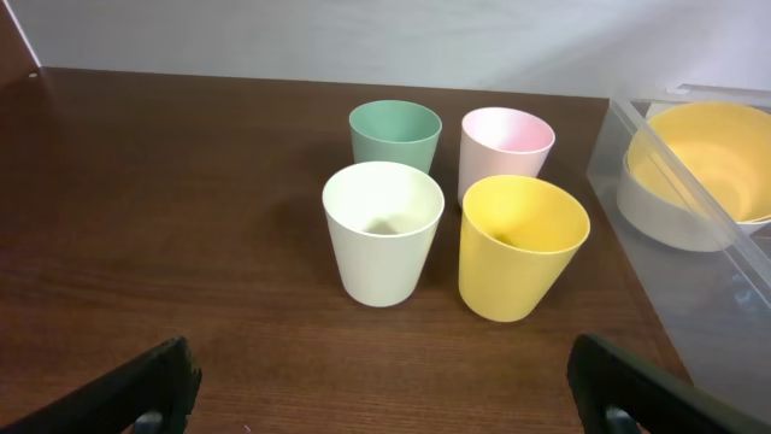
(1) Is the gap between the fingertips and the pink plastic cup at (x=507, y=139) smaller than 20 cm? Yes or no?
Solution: No
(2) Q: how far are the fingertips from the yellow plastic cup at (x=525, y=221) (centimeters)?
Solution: 22.0 cm
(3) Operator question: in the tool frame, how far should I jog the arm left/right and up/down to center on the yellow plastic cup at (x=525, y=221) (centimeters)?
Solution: Right 10.2 cm; down 5.6 cm
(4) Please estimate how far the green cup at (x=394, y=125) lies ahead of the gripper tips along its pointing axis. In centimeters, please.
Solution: 29.6 cm
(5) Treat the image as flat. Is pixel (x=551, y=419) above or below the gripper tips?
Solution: Below
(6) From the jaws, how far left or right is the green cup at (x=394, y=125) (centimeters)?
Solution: Right 0.7 cm
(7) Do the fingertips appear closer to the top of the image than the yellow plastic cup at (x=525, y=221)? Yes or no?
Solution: No
